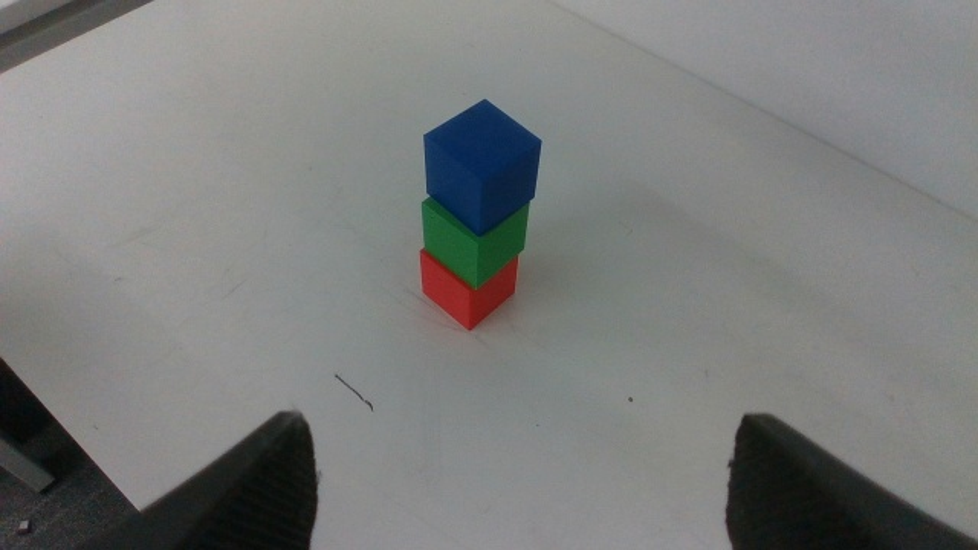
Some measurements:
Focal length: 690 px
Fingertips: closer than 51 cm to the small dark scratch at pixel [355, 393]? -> Yes.
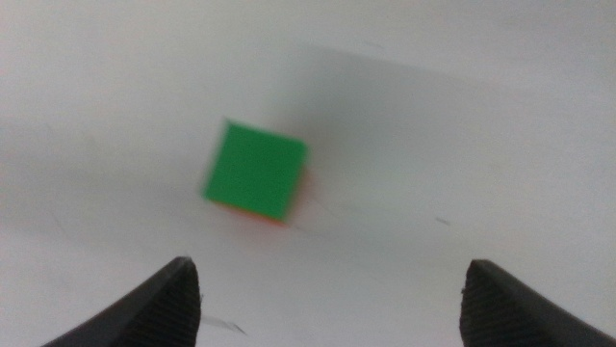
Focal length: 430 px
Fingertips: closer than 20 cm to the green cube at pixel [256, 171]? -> Yes.
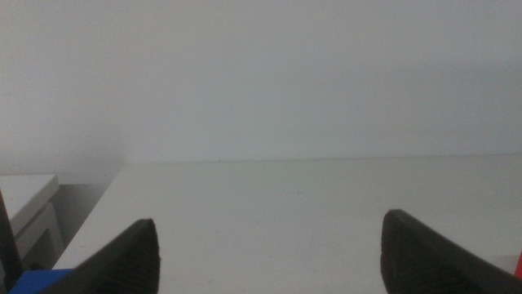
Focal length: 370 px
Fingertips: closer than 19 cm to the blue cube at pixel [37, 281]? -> No.
